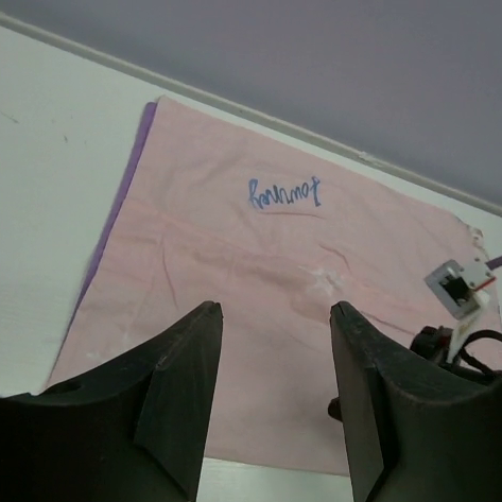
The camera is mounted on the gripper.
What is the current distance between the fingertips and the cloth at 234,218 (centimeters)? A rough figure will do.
36 centimeters
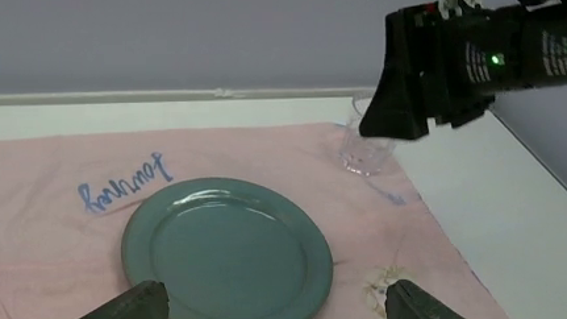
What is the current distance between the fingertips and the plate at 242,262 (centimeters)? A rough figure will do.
40 centimeters
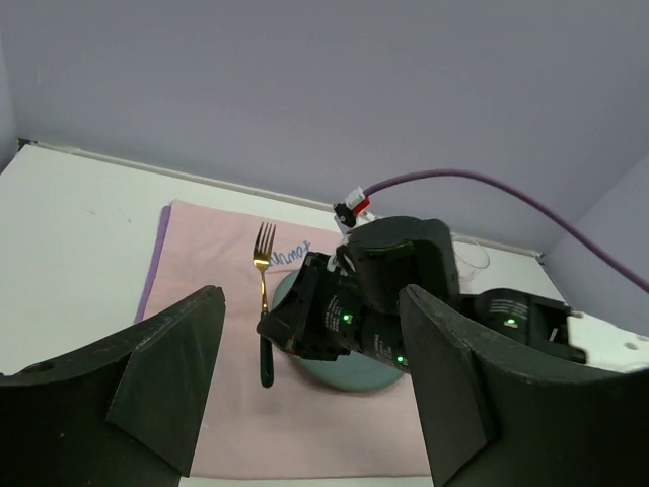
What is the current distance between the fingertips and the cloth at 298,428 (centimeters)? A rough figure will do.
36 centimeters
